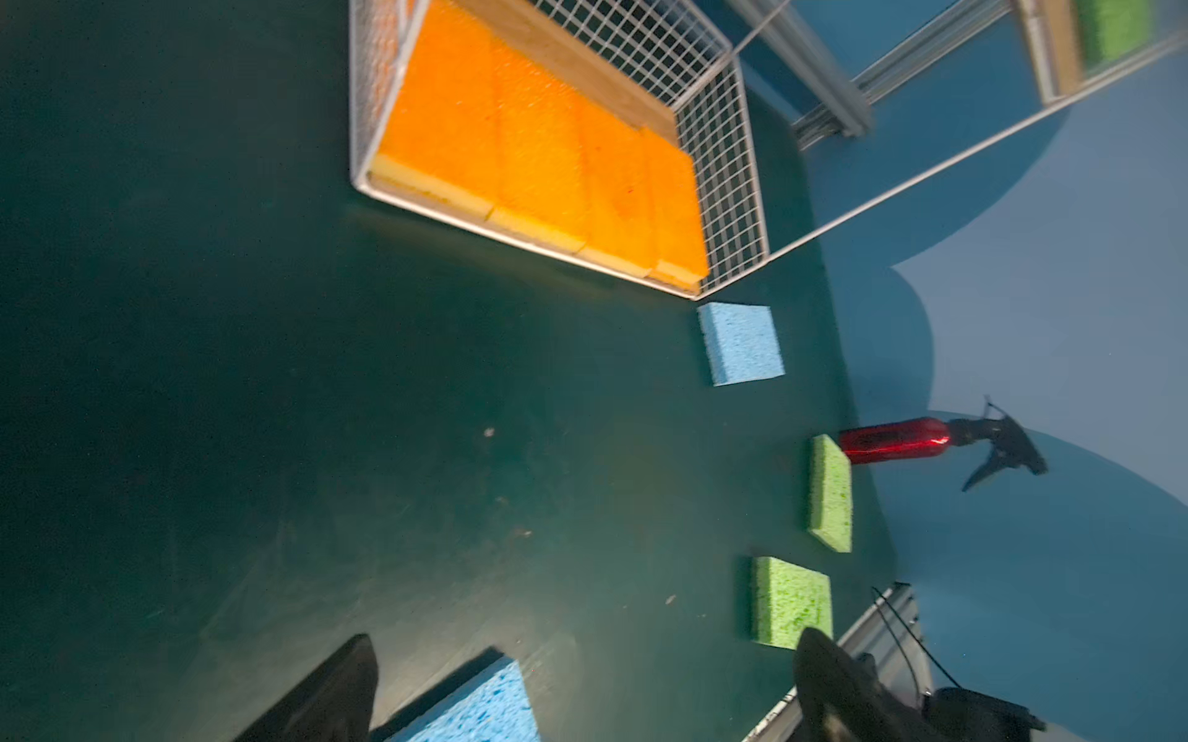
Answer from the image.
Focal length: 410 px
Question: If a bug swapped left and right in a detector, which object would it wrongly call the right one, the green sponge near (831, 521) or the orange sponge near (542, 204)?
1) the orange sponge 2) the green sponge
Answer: 1

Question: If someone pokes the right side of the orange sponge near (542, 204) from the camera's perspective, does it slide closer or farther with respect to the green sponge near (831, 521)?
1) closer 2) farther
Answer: 2

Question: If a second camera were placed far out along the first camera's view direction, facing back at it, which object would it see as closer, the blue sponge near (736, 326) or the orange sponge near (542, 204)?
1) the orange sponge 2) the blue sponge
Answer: 2

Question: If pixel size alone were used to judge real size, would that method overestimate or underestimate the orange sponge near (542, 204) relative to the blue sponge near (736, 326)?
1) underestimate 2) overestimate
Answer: 2

